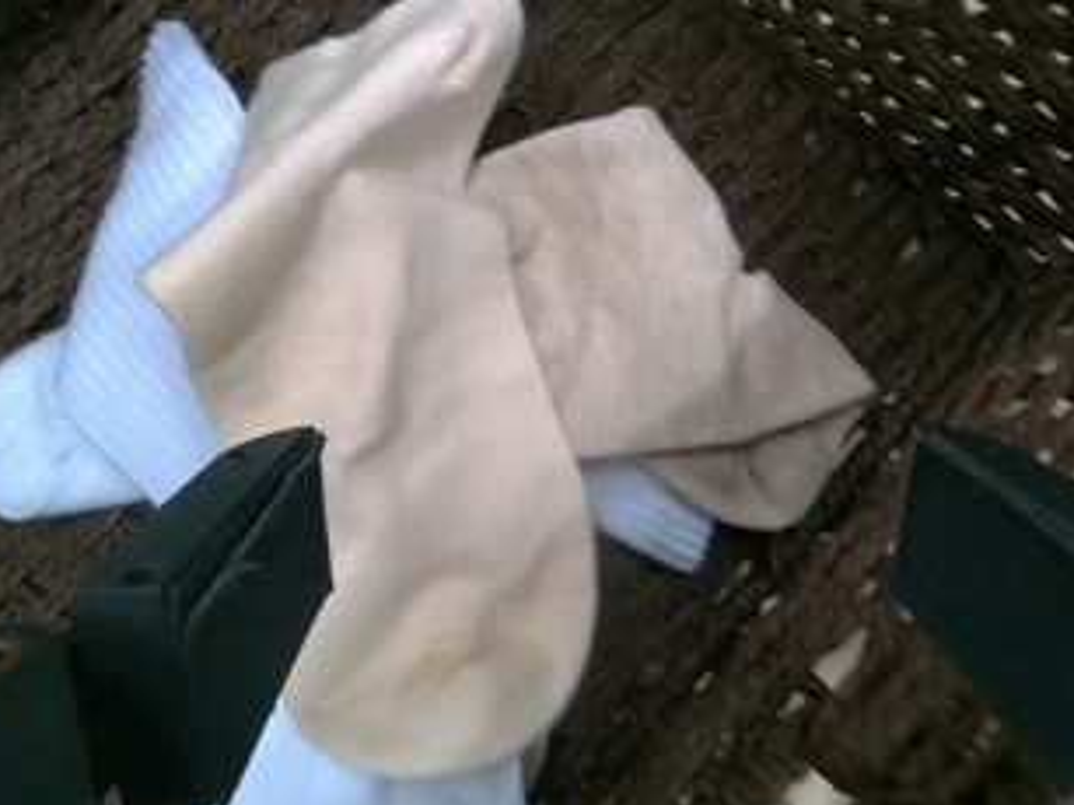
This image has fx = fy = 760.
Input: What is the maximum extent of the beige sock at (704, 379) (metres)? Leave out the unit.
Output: 0.118
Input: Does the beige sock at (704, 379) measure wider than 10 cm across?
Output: no
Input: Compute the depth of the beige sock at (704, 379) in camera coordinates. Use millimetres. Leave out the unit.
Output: 182
